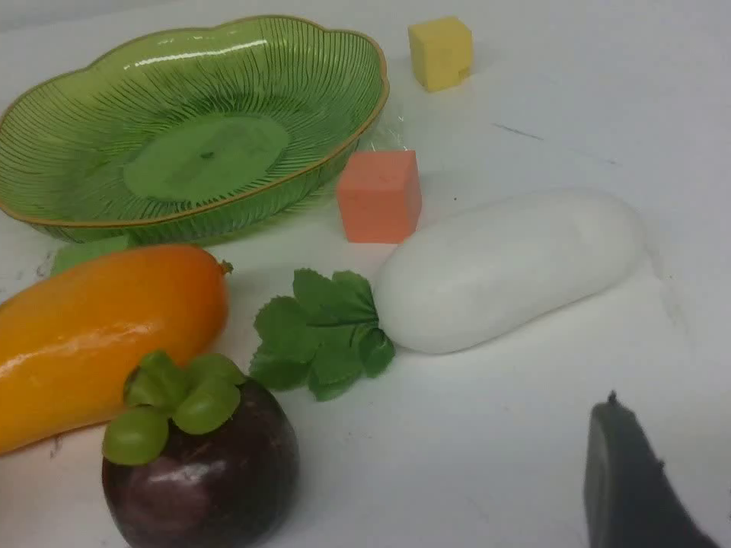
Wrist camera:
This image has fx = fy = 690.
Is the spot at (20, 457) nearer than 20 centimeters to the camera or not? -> No.
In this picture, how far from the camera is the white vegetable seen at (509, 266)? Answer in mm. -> About 286 millimeters.
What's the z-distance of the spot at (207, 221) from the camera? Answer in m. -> 0.362 meters.
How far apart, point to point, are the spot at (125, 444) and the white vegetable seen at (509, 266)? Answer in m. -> That's roughly 0.160 meters.
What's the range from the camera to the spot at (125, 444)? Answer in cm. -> I'd say 21.9 centimeters.
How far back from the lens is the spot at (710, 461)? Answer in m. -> The camera is 0.244 meters from the spot at (710, 461).
